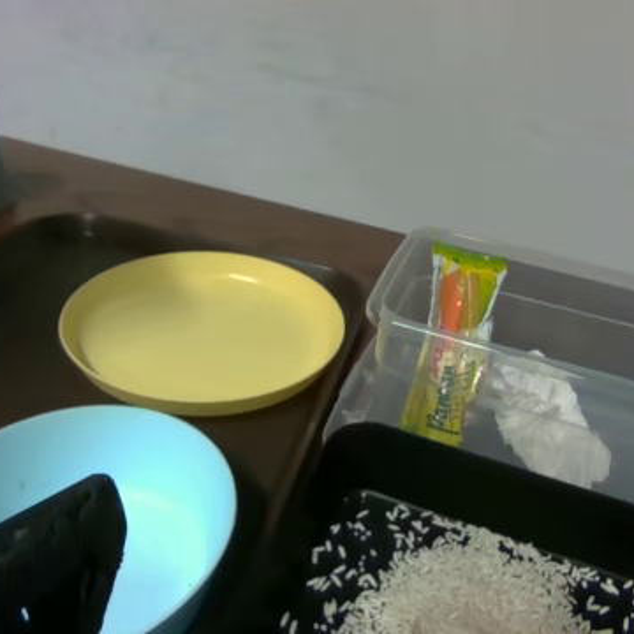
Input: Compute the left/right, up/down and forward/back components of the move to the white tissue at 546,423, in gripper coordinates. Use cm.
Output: In gripper coordinates, the offset from the fingertips to the white tissue at 546,423 is 8.7 cm right, 12.2 cm down and 20.1 cm forward.
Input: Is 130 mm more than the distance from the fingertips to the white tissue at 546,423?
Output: no
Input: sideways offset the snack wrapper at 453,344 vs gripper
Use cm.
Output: The side offset from the fingertips to the snack wrapper at 453,344 works out to 3.1 cm right.
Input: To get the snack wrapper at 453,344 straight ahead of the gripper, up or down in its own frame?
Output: In gripper coordinates, pointing straight at the snack wrapper at 453,344 requires the gripper to move down.
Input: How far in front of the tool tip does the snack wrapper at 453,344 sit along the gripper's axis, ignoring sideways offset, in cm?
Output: Along the gripper's pointing direction, the snack wrapper at 453,344 lies ahead of the fingertips by 20.1 cm.
